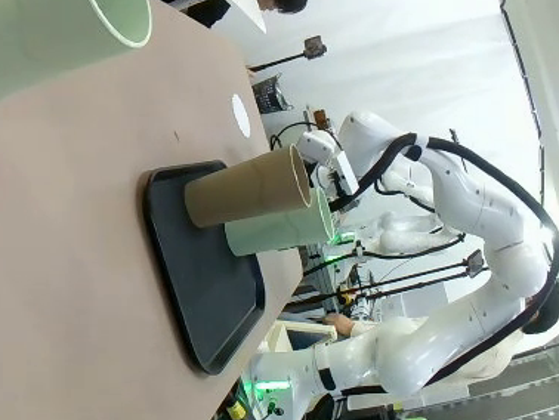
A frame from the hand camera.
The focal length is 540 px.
What's the distance to the surface at column 253, row 150 from the camera position, in metres? Round it.
about 1.14 m

I want to know how far the surface at column 166, row 158 is from the camera. [metres] Round it.
about 0.69 m

I'm wondering how far the surface at column 280, row 379 is from the surface at column 65, row 419. [metres] Round it.
about 0.81 m

What's the distance between the surface at column 447, row 101 and the surface at column 253, row 150, in metres? Round it.
about 2.47 m

